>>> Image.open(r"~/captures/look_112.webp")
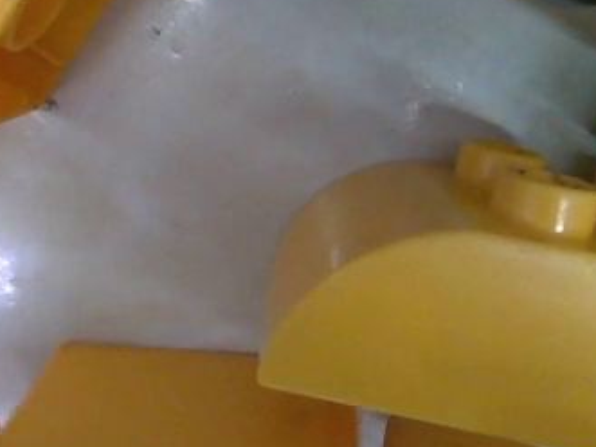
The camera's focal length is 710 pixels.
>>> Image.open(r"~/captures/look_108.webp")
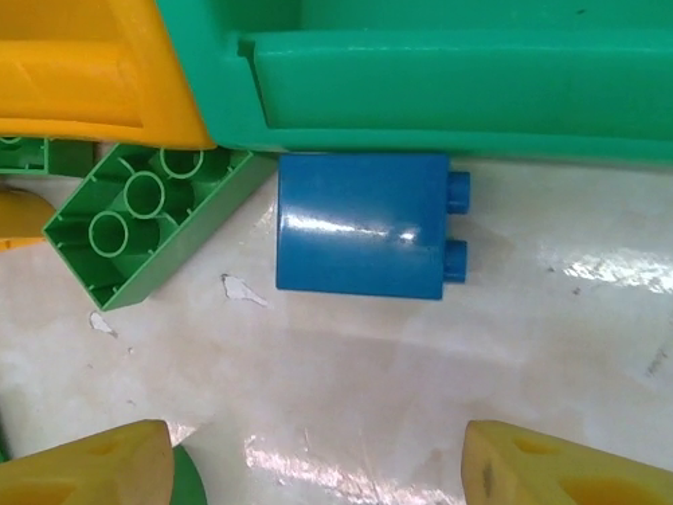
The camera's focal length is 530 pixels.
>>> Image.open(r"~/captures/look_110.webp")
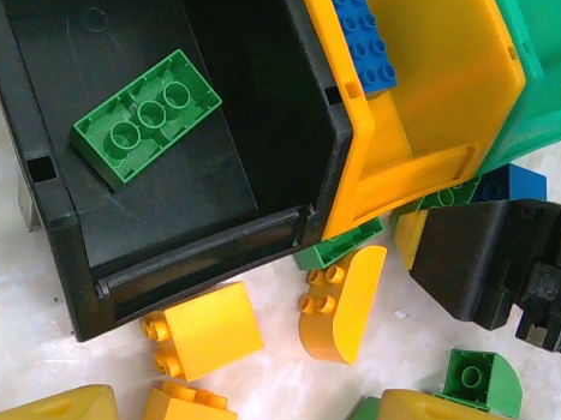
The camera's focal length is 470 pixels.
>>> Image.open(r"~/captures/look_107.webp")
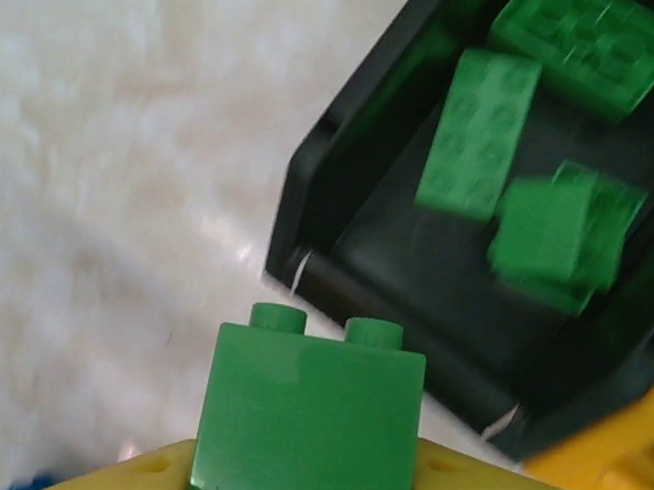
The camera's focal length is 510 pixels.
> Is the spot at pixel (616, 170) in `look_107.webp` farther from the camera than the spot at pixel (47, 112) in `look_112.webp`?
yes
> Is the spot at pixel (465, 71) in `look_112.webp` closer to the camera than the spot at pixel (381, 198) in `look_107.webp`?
yes
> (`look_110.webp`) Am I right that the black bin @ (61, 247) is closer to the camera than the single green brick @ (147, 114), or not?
yes
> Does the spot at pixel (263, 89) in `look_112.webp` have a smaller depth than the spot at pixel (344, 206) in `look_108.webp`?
yes
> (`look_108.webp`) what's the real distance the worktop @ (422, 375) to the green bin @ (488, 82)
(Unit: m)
around 0.082m
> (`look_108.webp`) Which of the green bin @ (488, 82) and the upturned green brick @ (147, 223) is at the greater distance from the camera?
the upturned green brick
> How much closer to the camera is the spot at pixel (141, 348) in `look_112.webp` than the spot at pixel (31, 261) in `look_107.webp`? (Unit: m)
0.161m
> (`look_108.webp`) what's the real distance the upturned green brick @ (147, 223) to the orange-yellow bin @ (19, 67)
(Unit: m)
around 0.050m
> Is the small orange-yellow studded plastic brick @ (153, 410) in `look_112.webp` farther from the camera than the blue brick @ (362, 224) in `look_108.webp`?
no
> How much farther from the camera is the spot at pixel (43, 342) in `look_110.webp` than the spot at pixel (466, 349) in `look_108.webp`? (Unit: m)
0.046m
